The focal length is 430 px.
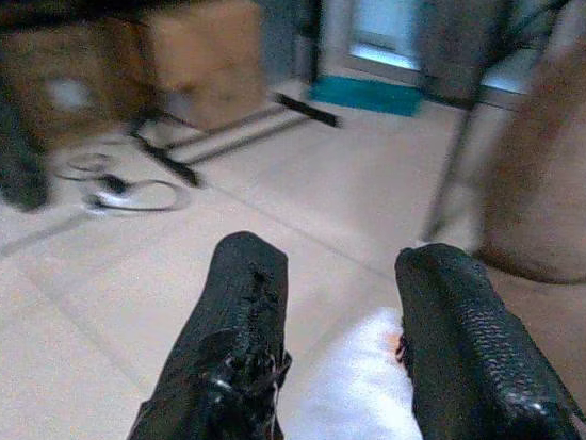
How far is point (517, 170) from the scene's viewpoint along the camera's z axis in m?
0.481

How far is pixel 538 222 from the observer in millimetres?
485

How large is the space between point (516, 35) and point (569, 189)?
56.8 cm

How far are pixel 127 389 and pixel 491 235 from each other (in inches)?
27.90

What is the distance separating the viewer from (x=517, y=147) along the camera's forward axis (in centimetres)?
48.0

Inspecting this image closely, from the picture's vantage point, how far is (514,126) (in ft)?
1.600

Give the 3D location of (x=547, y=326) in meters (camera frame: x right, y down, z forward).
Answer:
(0.288, 0.121, 0.479)

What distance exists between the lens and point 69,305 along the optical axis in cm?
99.3

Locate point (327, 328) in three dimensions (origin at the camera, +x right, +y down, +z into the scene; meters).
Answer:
(0.074, 0.232, 0.924)

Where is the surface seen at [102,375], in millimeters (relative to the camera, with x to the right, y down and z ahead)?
(-371, 304, 858)

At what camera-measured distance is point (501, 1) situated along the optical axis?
2.646 ft

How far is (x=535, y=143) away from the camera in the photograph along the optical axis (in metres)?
0.467

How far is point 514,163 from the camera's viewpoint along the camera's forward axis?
483mm

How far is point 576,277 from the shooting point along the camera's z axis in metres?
0.527
